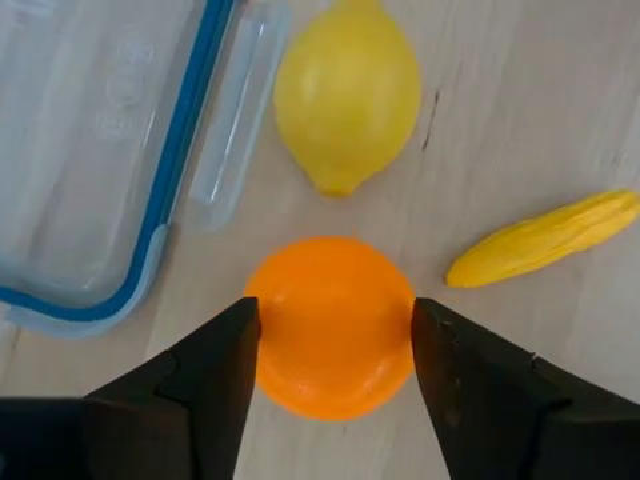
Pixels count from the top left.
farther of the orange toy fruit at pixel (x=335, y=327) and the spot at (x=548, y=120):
spot at (x=548, y=120)
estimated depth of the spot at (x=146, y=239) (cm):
13.5
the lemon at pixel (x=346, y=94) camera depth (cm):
11.0
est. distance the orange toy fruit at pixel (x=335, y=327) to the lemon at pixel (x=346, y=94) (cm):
5.8
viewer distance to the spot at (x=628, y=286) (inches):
6.0
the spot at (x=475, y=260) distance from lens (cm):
14.1
